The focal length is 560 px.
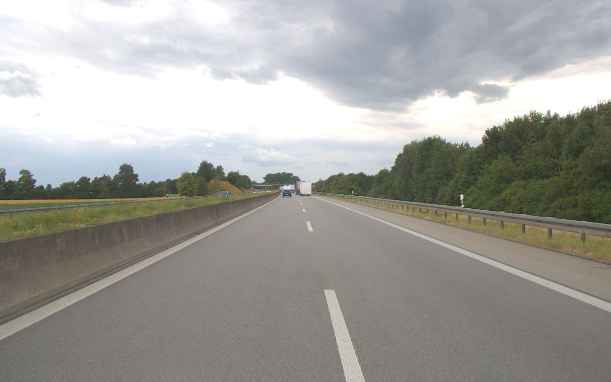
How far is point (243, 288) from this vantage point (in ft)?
27.9

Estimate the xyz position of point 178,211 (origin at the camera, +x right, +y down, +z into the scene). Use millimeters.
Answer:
(-3908, 615, 17107)

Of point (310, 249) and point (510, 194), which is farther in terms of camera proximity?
point (510, 194)

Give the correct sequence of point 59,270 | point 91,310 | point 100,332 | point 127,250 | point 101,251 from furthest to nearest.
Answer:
point 127,250, point 101,251, point 59,270, point 91,310, point 100,332

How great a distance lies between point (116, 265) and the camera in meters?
10.5

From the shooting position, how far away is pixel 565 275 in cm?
998

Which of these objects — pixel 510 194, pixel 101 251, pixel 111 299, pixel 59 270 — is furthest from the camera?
pixel 510 194

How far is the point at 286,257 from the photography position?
40.7 ft

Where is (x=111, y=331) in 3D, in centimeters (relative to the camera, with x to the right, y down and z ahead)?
(-207, 144, 595)

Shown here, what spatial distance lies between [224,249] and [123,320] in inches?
300

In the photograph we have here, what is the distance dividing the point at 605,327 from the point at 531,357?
5.43ft

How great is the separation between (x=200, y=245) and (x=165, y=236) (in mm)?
940

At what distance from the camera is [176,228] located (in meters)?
16.6

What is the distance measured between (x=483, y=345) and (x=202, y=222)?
16.2m

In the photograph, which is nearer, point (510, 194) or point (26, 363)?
point (26, 363)

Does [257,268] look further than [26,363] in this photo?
Yes

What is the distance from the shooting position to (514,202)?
66234 mm

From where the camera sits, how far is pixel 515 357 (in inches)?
199

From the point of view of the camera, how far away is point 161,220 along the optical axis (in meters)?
14.9

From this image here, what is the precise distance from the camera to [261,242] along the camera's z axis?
628 inches

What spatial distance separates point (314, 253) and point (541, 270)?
5.10 meters

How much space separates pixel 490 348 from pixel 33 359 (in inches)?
167

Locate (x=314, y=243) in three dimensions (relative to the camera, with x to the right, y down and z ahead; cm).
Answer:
(24, 142, 1586)
